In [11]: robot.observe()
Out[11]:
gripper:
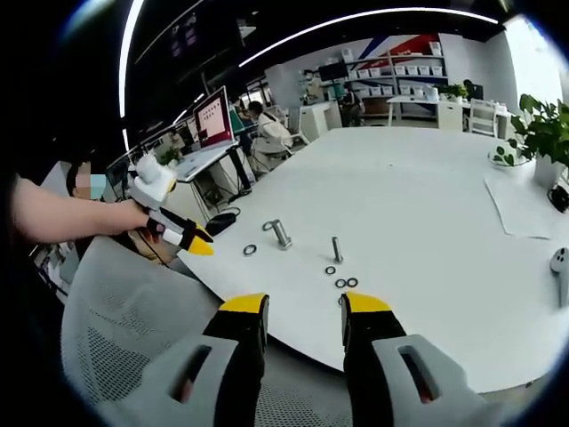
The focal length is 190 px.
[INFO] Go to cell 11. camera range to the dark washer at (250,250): 16.9 in
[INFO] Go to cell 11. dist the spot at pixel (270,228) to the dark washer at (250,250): 3.3 in
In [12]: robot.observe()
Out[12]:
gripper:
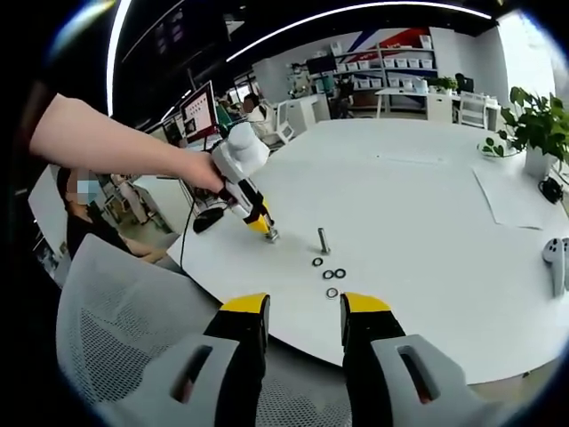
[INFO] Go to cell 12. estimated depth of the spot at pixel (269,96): 193.5 in
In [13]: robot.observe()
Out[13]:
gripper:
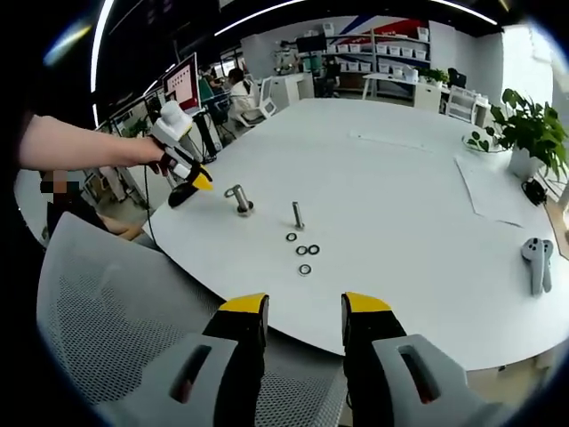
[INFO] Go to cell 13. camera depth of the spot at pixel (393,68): 134.7 in
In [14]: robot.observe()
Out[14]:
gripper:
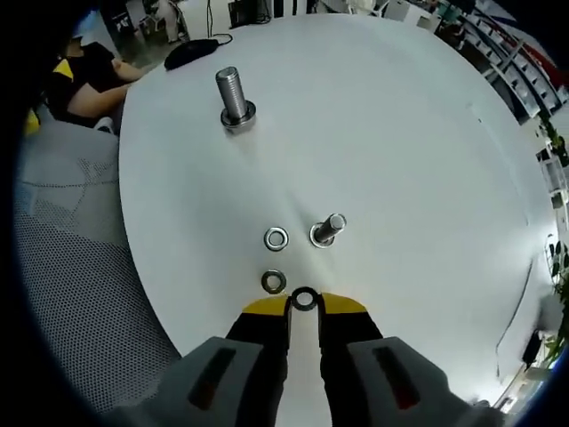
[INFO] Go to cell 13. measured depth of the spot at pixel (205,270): 11.9 in
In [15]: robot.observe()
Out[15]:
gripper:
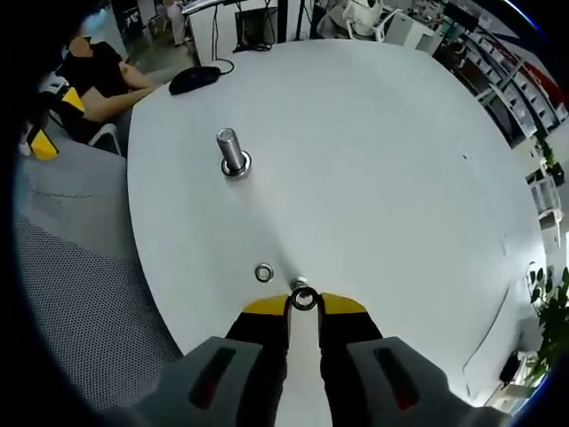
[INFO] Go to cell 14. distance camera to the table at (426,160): 6.8 in
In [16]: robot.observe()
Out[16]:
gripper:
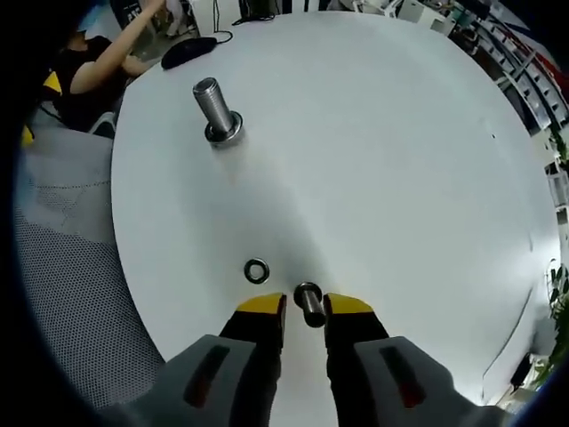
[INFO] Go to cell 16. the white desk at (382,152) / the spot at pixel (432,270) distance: 4.9 in
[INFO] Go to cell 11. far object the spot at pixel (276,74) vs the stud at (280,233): the spot at pixel (276,74)
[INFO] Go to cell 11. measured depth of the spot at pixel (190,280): 14.4 in
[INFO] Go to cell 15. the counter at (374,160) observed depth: 9.5 in
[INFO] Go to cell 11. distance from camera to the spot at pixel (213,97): 25.3 in
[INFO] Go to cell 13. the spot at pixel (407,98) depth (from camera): 148.0 in
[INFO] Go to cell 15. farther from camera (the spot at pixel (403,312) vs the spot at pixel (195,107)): the spot at pixel (195,107)
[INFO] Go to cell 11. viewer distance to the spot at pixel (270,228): 18.9 in
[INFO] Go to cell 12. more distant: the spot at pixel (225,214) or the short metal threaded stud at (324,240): the spot at pixel (225,214)
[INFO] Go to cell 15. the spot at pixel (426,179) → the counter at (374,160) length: 3.9 in
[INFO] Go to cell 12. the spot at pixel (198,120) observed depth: 27.2 in
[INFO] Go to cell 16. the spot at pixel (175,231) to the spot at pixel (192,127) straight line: 4.5 in
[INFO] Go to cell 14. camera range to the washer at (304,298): 4.9 in
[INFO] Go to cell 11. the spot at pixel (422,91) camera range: 89.3 in
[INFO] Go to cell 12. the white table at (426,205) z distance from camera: 13.7 in
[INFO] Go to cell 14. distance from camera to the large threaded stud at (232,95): 5.1 in
